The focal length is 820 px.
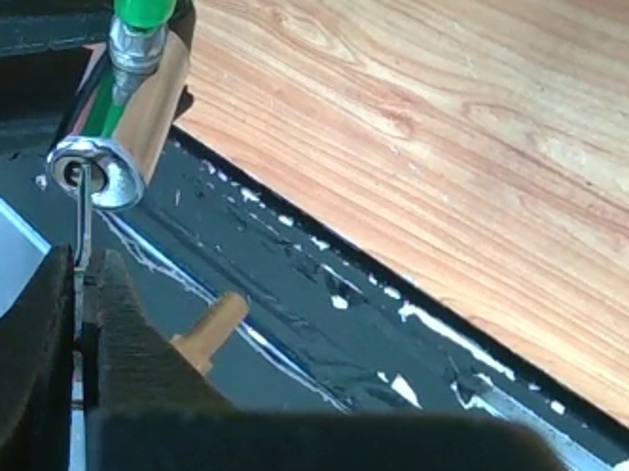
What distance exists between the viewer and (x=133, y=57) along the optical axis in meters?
0.157

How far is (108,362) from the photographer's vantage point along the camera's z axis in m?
0.090

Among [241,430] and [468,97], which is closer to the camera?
[241,430]

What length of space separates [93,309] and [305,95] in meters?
0.252

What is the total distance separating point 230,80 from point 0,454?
0.338 m

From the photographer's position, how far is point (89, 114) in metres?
0.155

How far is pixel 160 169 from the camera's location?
0.420 metres

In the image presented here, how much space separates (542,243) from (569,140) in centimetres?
3.7

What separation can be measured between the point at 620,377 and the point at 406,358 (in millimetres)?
81

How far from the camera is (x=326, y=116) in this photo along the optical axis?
34.5 cm

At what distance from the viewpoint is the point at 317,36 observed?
337 mm

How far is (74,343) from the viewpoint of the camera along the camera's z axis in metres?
0.099

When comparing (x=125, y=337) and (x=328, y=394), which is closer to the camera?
(x=125, y=337)

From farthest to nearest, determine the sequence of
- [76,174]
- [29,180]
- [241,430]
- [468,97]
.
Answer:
[29,180] > [468,97] > [76,174] > [241,430]

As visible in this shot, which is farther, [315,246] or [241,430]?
[315,246]

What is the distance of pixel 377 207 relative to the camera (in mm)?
342

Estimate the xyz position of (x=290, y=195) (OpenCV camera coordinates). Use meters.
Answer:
(-0.012, -0.018, 0.369)

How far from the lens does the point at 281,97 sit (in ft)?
1.173

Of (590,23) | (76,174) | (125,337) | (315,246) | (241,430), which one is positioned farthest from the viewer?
(315,246)

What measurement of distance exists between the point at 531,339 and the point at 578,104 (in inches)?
3.34

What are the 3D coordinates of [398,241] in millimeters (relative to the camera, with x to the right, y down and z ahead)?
(31, 2, 339)

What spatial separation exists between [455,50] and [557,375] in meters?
0.118

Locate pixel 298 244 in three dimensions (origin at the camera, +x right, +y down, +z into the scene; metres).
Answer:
(-0.009, 0.004, 0.373)
